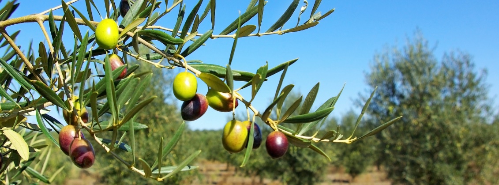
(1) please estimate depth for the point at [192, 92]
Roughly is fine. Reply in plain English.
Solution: The depth of the point at [192, 92] is 34 cm.
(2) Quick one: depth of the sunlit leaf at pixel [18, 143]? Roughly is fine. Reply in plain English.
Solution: Relative to the camera, the sunlit leaf at pixel [18, 143] sits at a depth of 39 cm.
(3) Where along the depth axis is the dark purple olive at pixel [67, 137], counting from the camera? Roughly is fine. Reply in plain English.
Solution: The depth at the dark purple olive at pixel [67, 137] is 34 cm.
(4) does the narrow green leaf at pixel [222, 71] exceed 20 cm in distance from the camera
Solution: Yes
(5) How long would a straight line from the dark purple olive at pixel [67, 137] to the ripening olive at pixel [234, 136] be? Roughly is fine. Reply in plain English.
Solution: The straight-line distance between the dark purple olive at pixel [67, 137] and the ripening olive at pixel [234, 136] is 11 cm.
